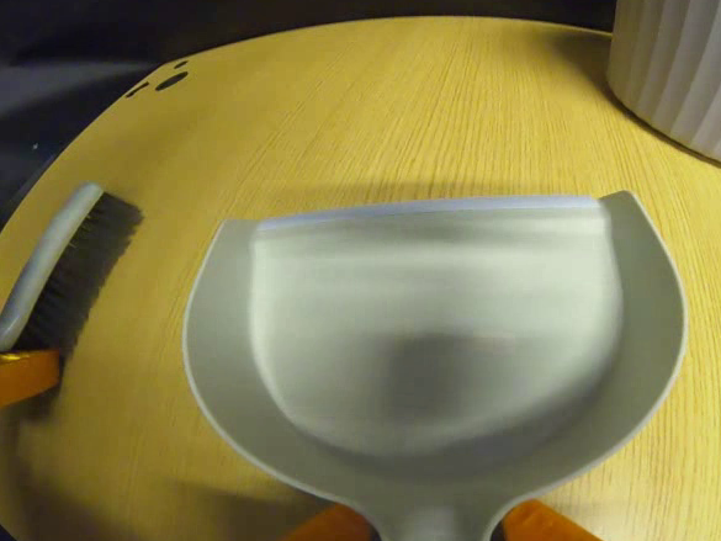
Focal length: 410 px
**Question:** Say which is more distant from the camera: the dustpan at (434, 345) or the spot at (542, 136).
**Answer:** spot at (542, 136)

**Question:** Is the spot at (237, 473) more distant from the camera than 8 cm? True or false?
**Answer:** true

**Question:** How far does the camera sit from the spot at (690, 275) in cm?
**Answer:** 15

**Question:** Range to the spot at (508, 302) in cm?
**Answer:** 16

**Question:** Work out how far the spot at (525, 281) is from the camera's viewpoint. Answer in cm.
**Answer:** 16

